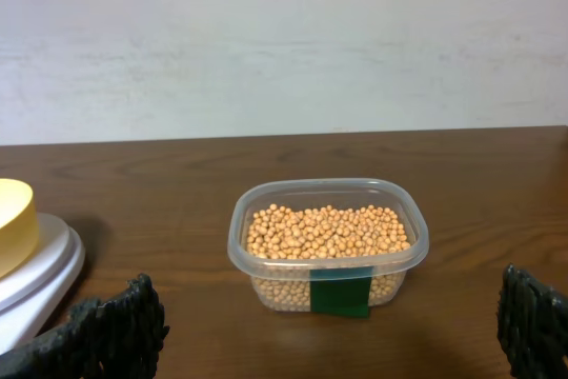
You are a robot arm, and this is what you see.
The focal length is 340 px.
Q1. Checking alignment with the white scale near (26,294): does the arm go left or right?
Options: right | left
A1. left

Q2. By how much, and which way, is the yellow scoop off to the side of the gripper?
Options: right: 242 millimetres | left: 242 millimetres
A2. left: 242 millimetres

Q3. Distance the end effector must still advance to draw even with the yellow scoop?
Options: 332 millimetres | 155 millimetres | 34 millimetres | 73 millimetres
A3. 155 millimetres

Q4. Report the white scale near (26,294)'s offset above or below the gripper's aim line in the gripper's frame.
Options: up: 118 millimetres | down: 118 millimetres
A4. down: 118 millimetres

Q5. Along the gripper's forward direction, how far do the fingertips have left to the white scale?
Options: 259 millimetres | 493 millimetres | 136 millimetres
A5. 136 millimetres

